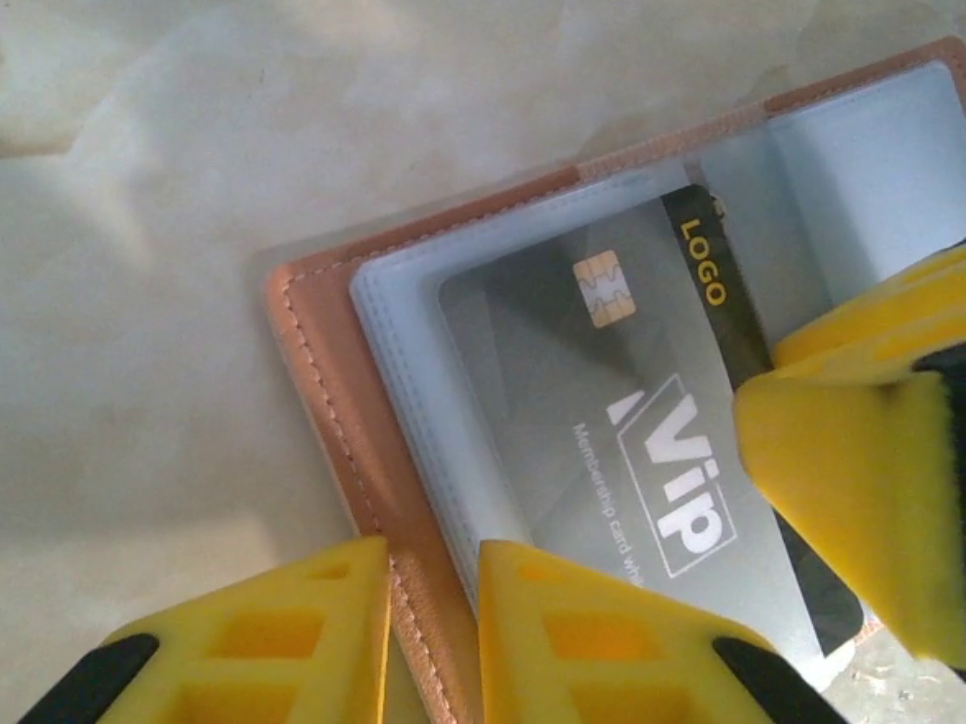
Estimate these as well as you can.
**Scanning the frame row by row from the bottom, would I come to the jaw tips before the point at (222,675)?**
no

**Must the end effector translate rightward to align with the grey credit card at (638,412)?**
yes

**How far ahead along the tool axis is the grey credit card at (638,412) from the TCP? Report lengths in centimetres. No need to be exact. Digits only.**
2

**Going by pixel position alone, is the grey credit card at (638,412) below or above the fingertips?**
above

